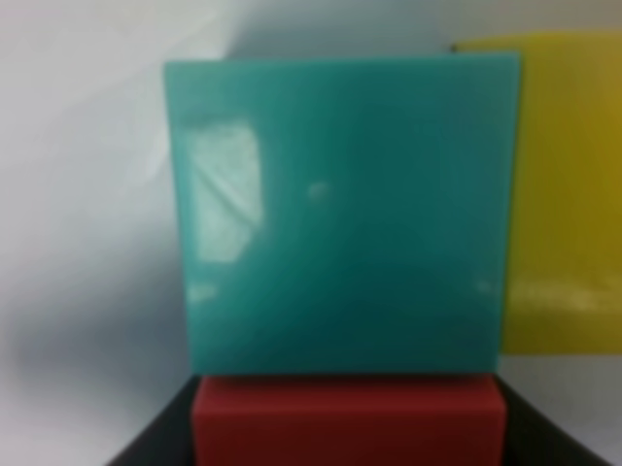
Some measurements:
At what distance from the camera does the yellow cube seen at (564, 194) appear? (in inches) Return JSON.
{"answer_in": 4.2}
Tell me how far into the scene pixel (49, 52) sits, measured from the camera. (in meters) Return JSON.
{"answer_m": 0.105}
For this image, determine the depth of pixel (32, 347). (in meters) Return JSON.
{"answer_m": 0.120}
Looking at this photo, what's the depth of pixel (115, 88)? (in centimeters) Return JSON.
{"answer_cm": 10.7}
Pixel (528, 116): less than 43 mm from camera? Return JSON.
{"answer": false}
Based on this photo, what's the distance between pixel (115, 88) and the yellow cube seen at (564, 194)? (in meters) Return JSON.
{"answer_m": 0.083}
